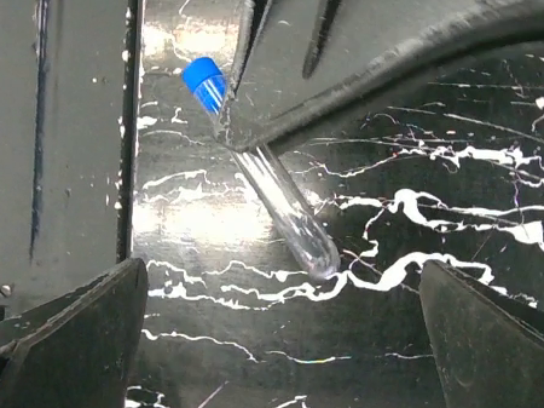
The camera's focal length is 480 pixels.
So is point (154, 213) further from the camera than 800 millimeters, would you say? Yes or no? No.
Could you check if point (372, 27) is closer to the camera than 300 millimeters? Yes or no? Yes.
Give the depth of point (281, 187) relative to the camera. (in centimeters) 15.3
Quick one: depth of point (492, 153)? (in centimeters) 28.8
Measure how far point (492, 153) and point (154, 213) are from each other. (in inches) 8.7
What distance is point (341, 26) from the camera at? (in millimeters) 126
